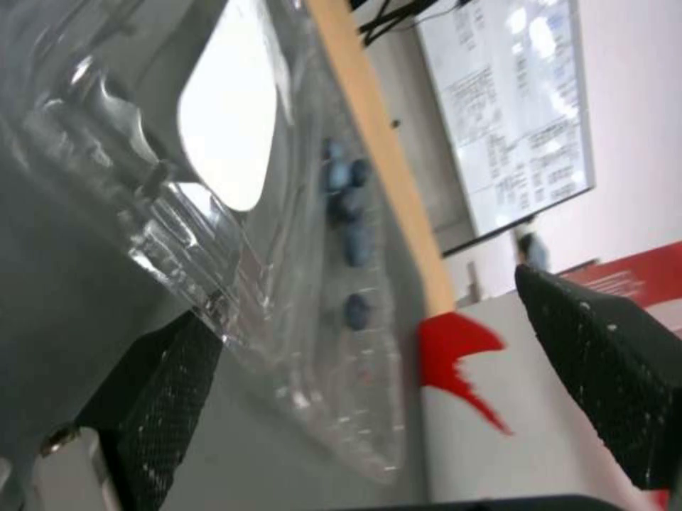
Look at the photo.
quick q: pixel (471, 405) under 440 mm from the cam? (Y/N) Y
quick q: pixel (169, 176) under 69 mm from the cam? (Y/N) N
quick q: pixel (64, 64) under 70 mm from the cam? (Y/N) N
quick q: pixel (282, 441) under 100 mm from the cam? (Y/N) N
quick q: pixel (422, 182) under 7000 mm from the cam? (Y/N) Y
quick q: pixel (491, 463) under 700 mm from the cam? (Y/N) Y
